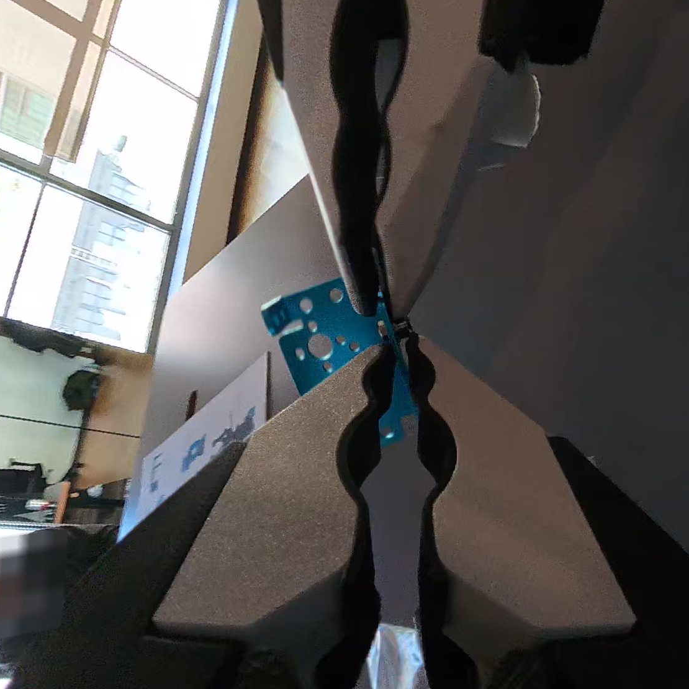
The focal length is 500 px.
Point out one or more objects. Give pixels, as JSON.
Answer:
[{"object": "blue metal bracket", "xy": [318, 350]}]

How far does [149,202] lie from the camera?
4.04m

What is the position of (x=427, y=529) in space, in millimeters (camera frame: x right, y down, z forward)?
(13, 29, 74)

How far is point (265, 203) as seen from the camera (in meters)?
3.66

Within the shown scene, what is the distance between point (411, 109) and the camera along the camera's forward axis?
12.1 cm

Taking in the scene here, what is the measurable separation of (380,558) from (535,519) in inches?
6.79

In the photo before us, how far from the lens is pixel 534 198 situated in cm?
21.5

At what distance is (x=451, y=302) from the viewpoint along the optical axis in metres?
0.24

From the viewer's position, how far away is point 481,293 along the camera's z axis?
225 mm

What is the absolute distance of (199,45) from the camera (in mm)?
4633

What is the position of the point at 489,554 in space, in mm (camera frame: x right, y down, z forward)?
(22, 31, 69)

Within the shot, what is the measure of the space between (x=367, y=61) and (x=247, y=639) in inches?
5.47

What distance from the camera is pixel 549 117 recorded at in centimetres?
22.3

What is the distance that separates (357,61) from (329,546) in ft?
0.40
